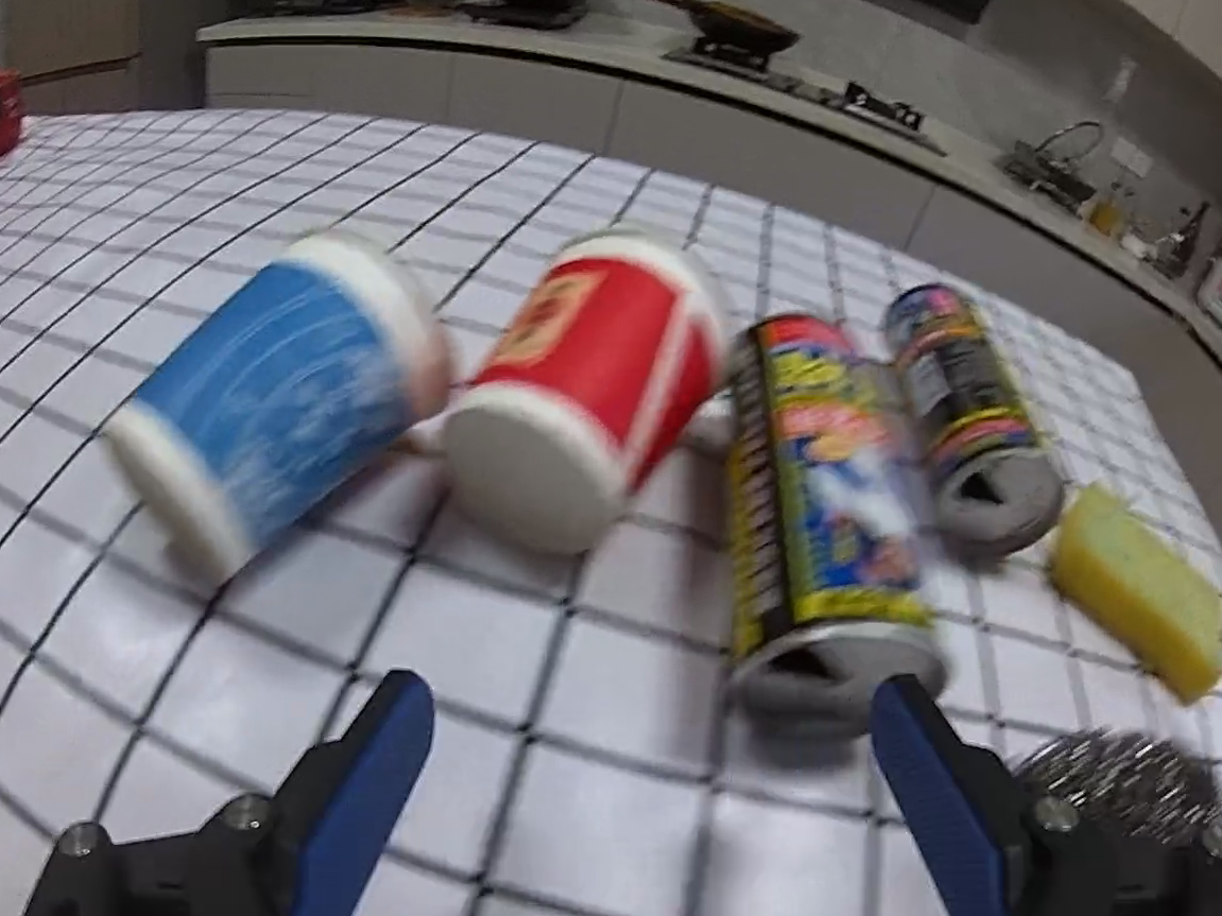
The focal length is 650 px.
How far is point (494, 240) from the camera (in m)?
0.312
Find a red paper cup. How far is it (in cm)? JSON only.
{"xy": [613, 350], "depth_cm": 17.0}
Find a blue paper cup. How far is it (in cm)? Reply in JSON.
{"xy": [324, 356], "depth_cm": 15.0}
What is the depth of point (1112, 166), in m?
1.505
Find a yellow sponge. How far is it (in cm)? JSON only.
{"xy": [1115, 567], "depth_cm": 21.7}
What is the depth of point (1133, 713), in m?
0.193
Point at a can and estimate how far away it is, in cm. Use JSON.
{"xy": [831, 615], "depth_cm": 13.5}
